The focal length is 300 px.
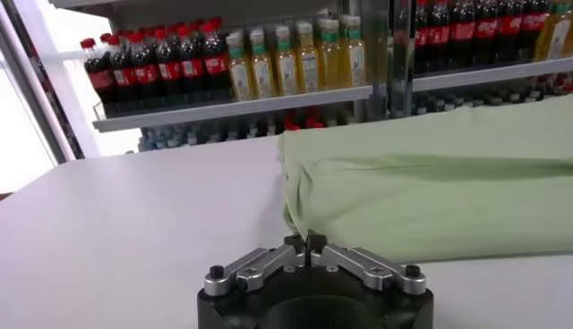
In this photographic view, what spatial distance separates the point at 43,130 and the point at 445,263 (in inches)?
79.43

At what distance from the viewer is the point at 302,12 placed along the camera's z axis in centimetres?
112.7

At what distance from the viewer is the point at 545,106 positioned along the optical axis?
0.41 metres

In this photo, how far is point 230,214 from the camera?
0.925ft

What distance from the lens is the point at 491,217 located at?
0.771 feet

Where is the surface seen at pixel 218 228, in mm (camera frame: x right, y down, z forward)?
(-61, 53, 265)

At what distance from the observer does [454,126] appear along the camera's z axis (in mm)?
383

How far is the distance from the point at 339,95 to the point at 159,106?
1.877ft

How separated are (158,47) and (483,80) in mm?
1006

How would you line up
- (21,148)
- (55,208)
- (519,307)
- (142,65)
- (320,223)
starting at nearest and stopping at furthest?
(519,307) → (320,223) → (55,208) → (142,65) → (21,148)

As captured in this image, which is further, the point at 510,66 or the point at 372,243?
the point at 510,66

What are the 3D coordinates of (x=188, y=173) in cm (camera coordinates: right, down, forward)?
(-12.0, 0.6, 36.2)

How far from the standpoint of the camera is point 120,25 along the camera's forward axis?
1.13 meters

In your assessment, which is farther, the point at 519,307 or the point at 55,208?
the point at 55,208

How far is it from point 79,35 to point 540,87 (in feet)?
6.51

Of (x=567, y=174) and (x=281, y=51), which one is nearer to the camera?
(x=567, y=174)

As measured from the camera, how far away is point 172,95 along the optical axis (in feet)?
3.04

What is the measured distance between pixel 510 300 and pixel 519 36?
1.05 metres

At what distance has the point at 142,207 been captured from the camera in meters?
0.31

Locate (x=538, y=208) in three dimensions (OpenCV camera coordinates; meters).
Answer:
(0.206, 0.032, 0.239)

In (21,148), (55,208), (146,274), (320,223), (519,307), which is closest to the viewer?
(519,307)

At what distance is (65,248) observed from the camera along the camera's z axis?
26.4cm

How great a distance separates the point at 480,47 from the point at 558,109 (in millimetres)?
635
